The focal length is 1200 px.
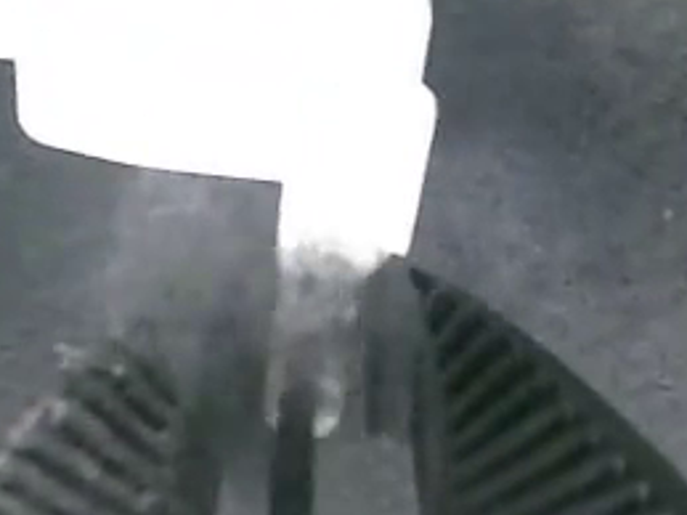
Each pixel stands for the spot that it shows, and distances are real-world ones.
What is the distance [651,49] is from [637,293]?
0.136 ft

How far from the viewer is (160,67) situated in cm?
13.5

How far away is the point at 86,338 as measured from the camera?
19.6cm

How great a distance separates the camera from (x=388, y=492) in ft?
0.693

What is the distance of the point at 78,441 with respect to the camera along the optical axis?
103 millimetres

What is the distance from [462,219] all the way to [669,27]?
0.041m

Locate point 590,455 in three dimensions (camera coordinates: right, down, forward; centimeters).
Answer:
(2.1, 1.6, 10.2)

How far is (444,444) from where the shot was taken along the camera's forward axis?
0.349ft

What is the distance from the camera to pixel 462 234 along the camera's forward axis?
0.176 metres

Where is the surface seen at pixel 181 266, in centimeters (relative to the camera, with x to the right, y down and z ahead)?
(-2.4, 0.1, 18.5)

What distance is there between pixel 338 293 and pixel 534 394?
26 mm

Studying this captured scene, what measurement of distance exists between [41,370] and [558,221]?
0.289 feet

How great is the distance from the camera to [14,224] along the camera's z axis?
18.3cm

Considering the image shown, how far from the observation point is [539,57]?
0.512 feet

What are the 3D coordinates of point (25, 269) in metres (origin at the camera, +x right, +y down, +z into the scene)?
(-0.049, 0.002, 0.188)

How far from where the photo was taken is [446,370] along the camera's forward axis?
11.5 centimetres
